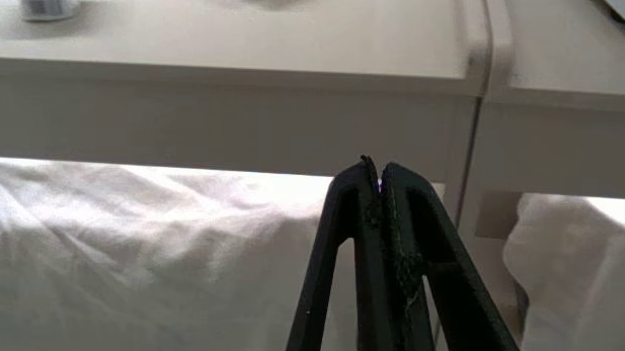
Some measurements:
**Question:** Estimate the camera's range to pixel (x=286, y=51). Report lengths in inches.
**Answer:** Approx. 20.1 inches.

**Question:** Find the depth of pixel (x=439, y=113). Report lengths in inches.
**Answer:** Approx. 19.9 inches.

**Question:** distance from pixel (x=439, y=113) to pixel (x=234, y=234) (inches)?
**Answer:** Approx. 14.4 inches.

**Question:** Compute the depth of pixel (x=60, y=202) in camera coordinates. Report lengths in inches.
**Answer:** Approx. 33.9 inches.

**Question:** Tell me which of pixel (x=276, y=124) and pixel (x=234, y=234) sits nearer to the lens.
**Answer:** Pixel (x=276, y=124).

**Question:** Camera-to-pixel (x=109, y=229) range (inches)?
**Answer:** Approx. 32.8 inches.

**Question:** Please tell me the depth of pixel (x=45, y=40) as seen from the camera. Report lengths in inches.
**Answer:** Approx. 20.9 inches.

